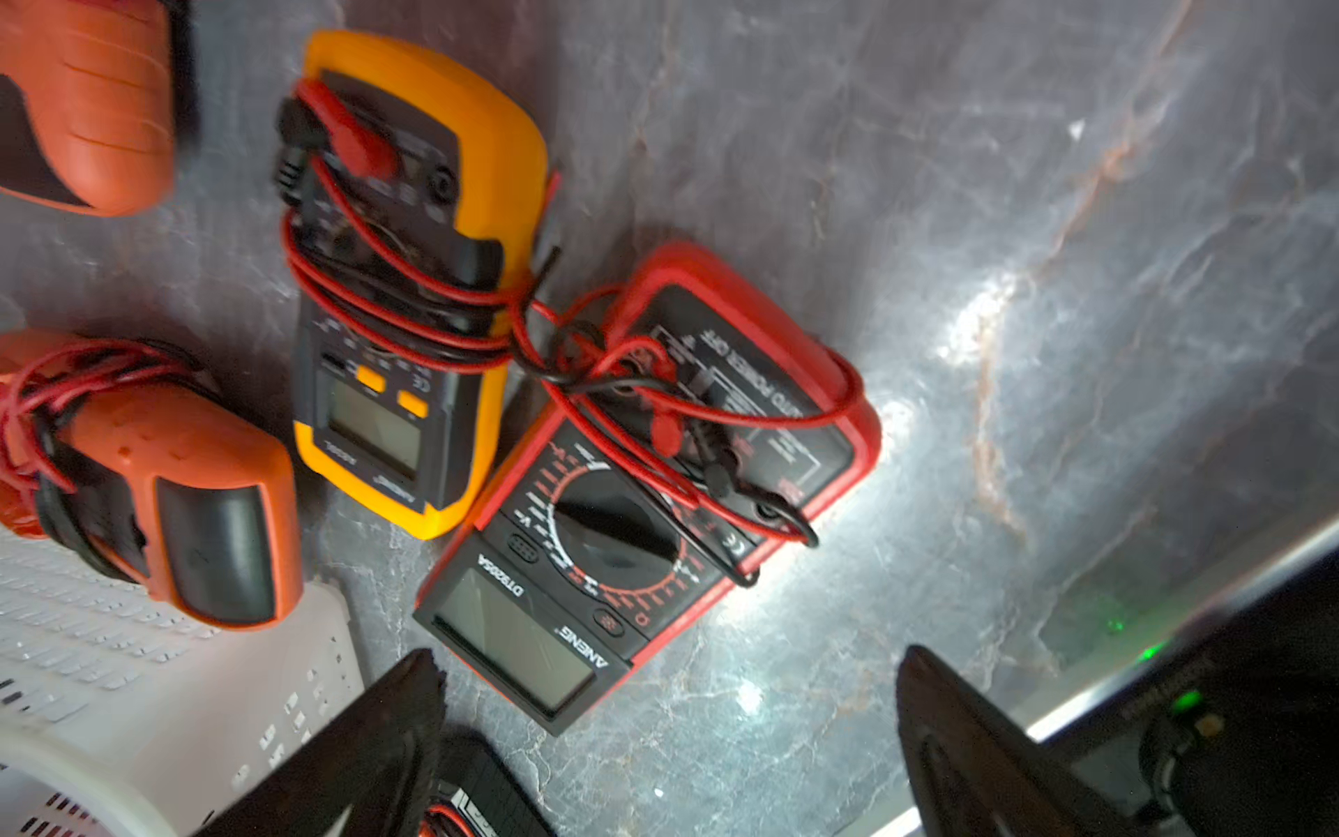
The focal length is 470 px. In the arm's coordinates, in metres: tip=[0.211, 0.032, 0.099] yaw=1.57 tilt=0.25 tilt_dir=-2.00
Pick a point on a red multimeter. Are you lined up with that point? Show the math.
Red multimeter: pixel (637, 493)
Spot straight below the gripper: (707, 510)
Error right in the picture ≈ -0.023 m
Error up in the picture ≈ 0.003 m
Picture right, in the arm's axes = (cos(yaw), sin(yaw)) = (cos(1.57), sin(1.57)) = (0.001, 1.000)
Picture up, in the arm's axes = (-sin(yaw), cos(yaw)) = (-1.000, 0.001)
Move = error right × picture right + error up × picture up = -0.023 × (0.001, 1.000) + 0.003 × (-1.000, 0.001) = (-0.003, -0.023) m
New position = tip + move = (0.211, 0.032) + (-0.003, -0.023) = (0.208, 0.009) m
Distance to move = √((-0.003)² + (-0.023)²) = 0.023 m
Lined up (within 0.02 m)? 0.023 ≥ 0.02, so no
